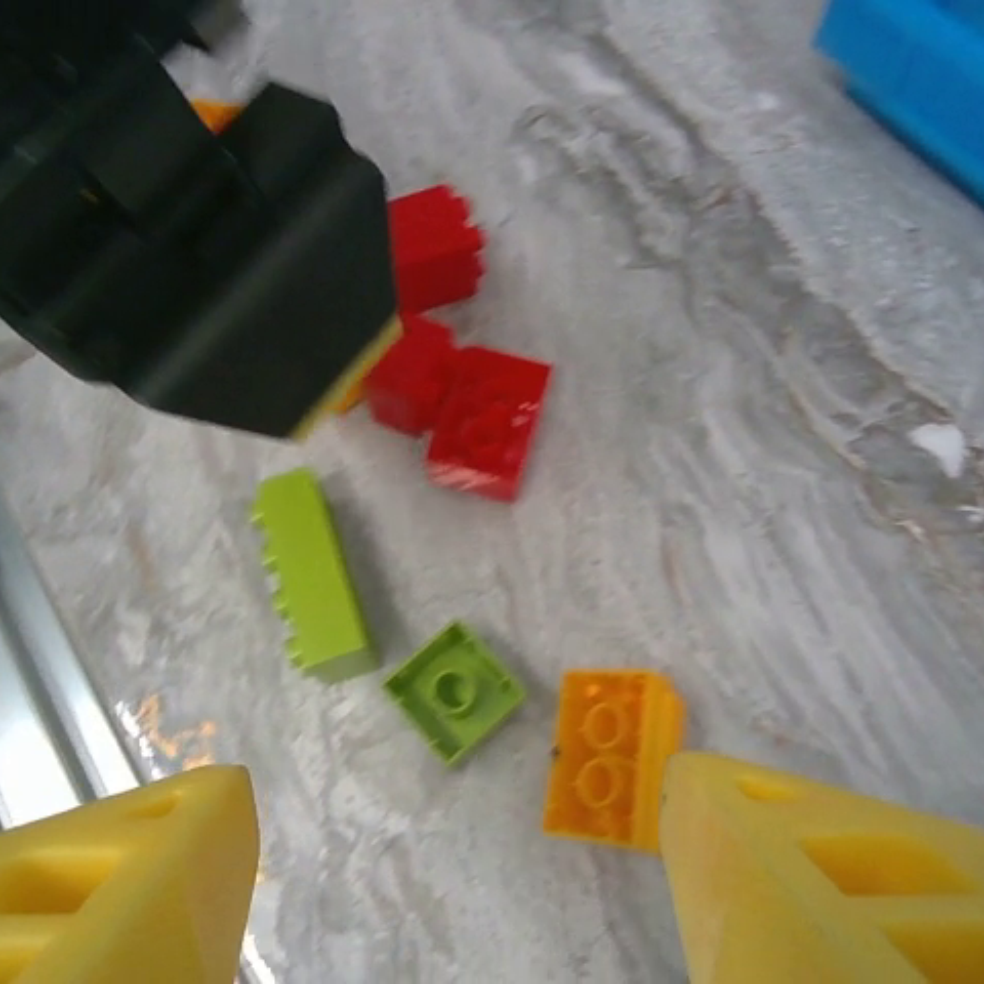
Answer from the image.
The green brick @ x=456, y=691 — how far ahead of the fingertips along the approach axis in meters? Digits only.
0.124

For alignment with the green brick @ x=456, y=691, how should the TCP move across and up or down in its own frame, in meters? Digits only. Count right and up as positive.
0.002, -0.086

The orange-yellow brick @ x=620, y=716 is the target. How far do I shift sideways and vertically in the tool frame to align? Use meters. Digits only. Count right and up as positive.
0.048, -0.083

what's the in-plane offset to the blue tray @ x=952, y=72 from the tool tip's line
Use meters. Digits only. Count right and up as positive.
0.189, 0.088

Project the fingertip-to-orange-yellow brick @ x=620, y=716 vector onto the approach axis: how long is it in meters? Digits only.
0.109

